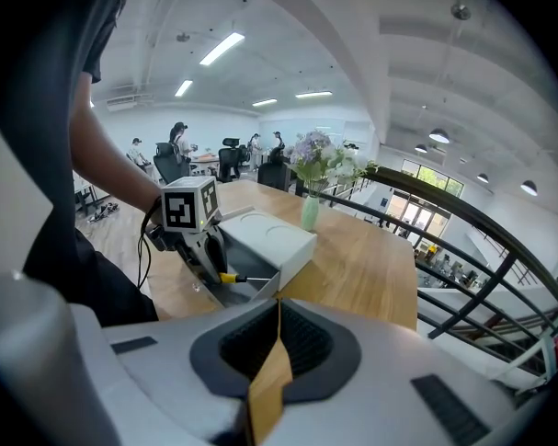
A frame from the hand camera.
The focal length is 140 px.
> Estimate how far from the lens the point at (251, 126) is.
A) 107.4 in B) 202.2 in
B
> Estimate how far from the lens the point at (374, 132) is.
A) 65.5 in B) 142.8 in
B
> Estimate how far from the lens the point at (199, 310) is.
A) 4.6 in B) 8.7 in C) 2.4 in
B
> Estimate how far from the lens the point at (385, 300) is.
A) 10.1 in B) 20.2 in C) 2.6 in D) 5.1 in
A
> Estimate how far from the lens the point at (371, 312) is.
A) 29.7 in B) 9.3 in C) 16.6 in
B
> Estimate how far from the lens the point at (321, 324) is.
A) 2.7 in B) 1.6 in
A
